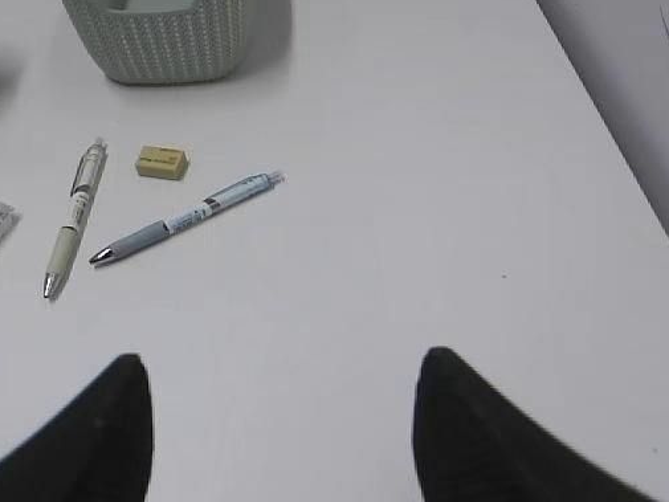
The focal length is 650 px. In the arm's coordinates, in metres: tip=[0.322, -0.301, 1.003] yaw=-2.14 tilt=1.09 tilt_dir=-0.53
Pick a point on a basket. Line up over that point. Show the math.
Basket: at (150, 27)
Where the gripper would land: below the picture
Offset right in the picture ≈ -0.103 m
Offset up in the picture ≈ 0.382 m
Picture right, in the arm's axes = (cos(yaw), sin(yaw)) = (cos(-2.14), sin(-2.14)) = (-0.539, -0.842)
Picture up, in the arm's axes = (-sin(yaw), cos(yaw)) = (0.842, -0.539)
Move = offset right × picture right + offset up × picture up = -0.103 × (-0.539, -0.842) + 0.382 × (0.842, -0.539) = (0.377, -0.119) m
Goal = tip + move = (0.322, -0.301) + (0.377, -0.119) = (0.699, -0.420) m
Length of the move = √(0.377² + (-0.119)²) = 0.395 m
Lined up before moving (within 0.02 m)? 0.395 ≥ 0.02, so no
